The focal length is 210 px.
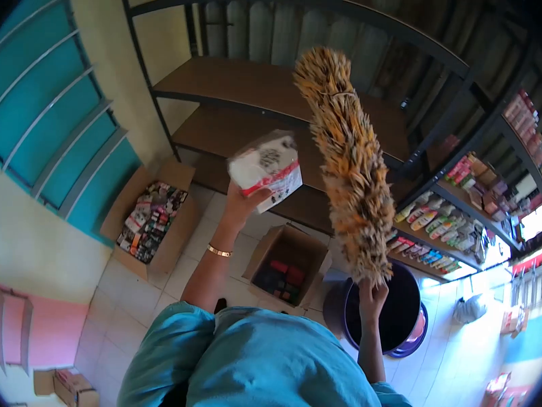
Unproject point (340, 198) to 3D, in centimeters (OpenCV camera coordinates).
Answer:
(10.5, -0.7, 30.5)

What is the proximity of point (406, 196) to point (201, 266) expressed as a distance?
86.9cm

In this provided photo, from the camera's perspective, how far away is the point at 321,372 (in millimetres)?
185

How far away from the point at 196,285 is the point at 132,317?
3.775ft

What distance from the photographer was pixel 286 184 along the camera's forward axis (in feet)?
1.28

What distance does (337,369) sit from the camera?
0.625 ft

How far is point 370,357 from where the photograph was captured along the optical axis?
0.984ft

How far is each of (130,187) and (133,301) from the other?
77.2 centimetres

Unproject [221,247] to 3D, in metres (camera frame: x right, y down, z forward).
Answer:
(-0.089, 0.078, 0.364)

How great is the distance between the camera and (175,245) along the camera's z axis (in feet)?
3.84

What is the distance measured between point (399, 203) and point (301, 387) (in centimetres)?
91.4

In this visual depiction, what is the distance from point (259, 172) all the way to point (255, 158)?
0.086ft

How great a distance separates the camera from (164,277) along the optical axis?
1.16 metres

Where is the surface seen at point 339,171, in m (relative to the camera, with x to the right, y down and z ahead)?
(0.104, -0.049, 0.305)

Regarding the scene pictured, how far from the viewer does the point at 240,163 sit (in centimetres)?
31.9

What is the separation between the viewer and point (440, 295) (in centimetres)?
123.3

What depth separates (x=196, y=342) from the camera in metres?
0.23
